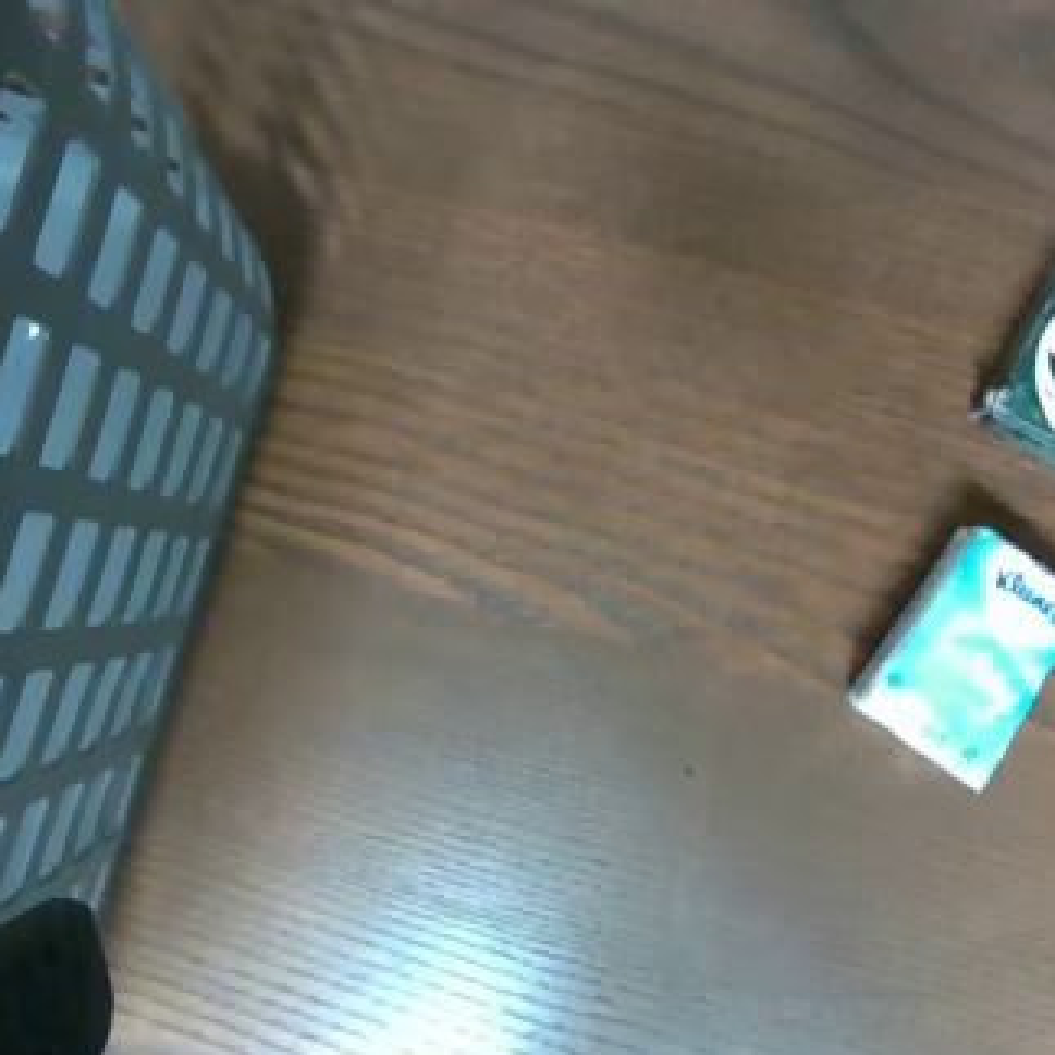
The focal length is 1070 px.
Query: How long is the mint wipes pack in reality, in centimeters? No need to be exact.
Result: 7 cm.
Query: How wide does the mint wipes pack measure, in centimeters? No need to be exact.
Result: 5 cm.
